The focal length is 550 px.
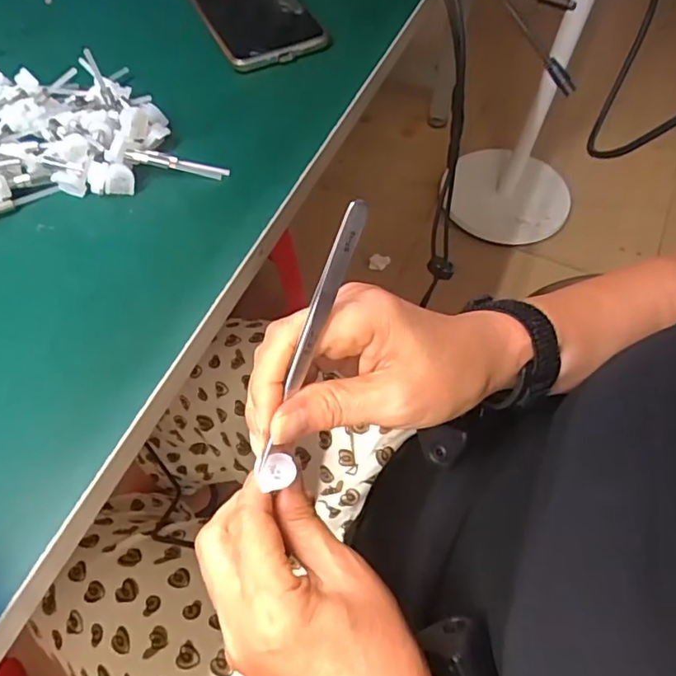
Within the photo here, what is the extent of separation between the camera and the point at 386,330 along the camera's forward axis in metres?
0.240

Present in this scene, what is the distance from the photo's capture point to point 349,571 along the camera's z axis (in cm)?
24.4

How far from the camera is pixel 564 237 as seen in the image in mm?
1230

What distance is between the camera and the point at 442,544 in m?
0.343

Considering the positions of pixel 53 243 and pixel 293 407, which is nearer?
pixel 293 407

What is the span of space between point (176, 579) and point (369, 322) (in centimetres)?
31.0

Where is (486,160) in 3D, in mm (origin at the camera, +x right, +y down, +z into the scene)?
(323, -388, 1204)

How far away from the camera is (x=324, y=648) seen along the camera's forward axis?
8.56 inches

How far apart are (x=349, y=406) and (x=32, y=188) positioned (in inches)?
9.42

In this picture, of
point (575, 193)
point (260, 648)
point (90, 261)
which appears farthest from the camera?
point (575, 193)

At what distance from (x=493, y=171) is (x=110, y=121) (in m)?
1.021

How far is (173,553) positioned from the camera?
1.482 ft

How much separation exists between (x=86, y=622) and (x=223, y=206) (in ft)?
1.125

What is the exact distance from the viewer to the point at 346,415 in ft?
0.801

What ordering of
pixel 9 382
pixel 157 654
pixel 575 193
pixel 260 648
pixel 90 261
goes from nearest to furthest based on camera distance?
1. pixel 260 648
2. pixel 9 382
3. pixel 90 261
4. pixel 157 654
5. pixel 575 193

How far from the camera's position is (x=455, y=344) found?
0.258 metres

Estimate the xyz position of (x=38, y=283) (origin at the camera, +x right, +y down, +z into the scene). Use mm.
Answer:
(-167, -31, 298)

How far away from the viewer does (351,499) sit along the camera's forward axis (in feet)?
1.467

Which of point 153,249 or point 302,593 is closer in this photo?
point 302,593

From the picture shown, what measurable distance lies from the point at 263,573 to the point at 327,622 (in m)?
0.032

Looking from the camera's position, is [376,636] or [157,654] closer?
[376,636]

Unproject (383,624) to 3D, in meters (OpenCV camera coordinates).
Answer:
(0.019, 0.119, 0.232)
